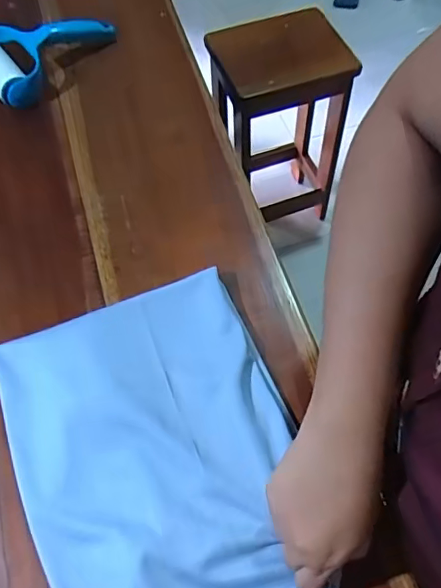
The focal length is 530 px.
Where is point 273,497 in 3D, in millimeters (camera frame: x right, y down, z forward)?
(39, 147, 372)

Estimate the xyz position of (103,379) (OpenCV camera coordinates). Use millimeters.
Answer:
(-107, 79, 487)

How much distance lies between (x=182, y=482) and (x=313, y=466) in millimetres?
131

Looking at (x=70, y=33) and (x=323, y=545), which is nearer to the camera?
(x=323, y=545)

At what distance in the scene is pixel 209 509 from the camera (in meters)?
0.430

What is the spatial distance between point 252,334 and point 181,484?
0.161 m

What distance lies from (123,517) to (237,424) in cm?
12.2

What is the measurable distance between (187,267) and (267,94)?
0.720m

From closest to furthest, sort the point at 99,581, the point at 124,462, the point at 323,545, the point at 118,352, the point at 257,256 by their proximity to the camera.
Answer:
1. the point at 323,545
2. the point at 99,581
3. the point at 124,462
4. the point at 118,352
5. the point at 257,256

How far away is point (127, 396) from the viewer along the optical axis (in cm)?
47.5

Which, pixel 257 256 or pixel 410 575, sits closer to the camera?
pixel 410 575

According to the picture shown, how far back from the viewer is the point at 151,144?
0.675 m

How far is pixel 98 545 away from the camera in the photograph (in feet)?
1.369

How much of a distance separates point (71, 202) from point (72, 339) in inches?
7.33

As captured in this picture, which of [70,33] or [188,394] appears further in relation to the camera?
[70,33]

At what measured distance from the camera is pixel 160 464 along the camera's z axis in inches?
17.57

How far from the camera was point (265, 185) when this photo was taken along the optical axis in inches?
66.66

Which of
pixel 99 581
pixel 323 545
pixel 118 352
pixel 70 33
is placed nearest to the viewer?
pixel 323 545

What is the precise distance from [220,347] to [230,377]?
0.104 feet

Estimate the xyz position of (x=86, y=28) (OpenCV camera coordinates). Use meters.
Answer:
(-0.178, -0.352, 0.725)

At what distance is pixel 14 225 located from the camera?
2.013 feet

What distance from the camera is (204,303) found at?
52.4 centimetres

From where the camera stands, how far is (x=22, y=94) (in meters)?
0.685
